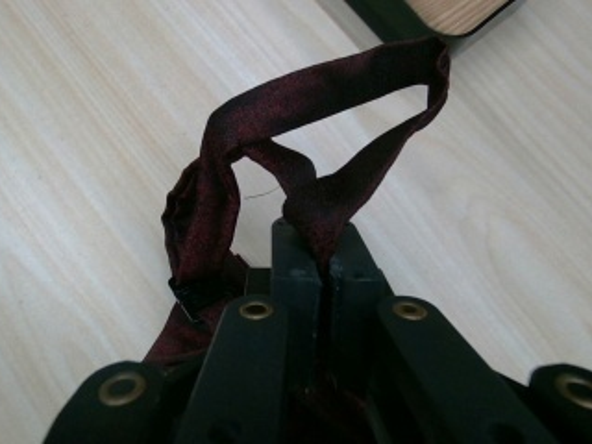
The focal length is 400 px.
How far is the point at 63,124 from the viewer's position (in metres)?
0.188

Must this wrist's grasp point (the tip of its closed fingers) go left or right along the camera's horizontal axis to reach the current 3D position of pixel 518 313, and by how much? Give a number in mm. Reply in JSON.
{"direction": "right", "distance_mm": 105}

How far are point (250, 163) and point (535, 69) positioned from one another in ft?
0.558

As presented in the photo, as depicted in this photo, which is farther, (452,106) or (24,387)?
(452,106)

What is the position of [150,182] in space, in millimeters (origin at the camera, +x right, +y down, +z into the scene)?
(-69, -19, 188)

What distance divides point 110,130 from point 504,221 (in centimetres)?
20.2

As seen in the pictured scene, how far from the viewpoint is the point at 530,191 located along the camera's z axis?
215 mm

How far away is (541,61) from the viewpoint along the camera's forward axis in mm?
233

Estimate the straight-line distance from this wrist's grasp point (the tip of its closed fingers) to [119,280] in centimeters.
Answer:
10.6

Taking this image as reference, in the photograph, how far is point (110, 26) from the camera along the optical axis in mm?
203

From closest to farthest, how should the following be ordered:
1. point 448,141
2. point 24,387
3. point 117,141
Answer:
1. point 24,387
2. point 117,141
3. point 448,141

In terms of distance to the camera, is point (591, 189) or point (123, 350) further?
point (591, 189)

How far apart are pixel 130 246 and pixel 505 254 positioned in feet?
0.597

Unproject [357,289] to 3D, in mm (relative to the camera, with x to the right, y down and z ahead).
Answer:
(12, 13, 79)

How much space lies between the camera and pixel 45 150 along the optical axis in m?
0.184

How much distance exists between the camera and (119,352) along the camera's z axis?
17.0cm

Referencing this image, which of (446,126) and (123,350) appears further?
(446,126)

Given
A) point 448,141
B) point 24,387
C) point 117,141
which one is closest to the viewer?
point 24,387

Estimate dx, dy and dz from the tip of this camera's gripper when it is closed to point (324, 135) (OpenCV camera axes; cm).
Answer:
(1.1, -5.0, 9.3)

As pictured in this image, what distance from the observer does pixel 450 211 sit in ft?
0.676

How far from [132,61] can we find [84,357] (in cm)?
14.4

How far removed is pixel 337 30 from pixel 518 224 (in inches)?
5.50

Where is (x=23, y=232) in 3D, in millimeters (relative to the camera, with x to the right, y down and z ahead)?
(-124, 5, 175)

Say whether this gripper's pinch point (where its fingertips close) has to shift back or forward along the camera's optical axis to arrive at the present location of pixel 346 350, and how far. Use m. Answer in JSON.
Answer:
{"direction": "back", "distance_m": 0.030}

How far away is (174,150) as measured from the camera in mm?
193

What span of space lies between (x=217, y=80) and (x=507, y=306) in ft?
0.600

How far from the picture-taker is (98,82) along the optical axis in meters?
0.196
